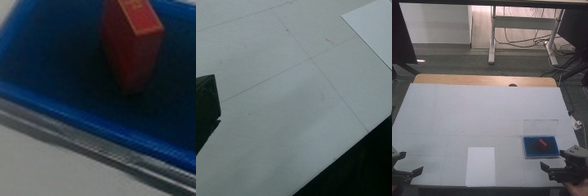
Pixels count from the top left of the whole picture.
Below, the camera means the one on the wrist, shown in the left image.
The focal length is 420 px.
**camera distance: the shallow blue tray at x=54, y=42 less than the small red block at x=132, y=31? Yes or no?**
No

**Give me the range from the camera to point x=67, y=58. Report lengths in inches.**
7.8

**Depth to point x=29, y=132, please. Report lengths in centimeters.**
19.4

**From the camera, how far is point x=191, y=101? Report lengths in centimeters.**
19.0

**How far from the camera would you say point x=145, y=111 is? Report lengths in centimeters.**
18.5

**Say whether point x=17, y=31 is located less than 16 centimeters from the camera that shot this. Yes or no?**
No

